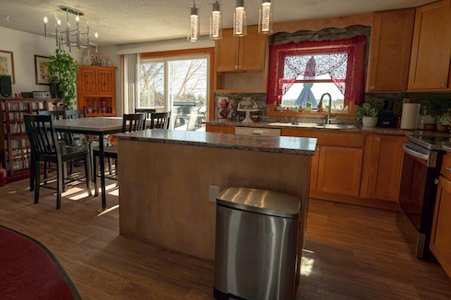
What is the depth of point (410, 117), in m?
3.11
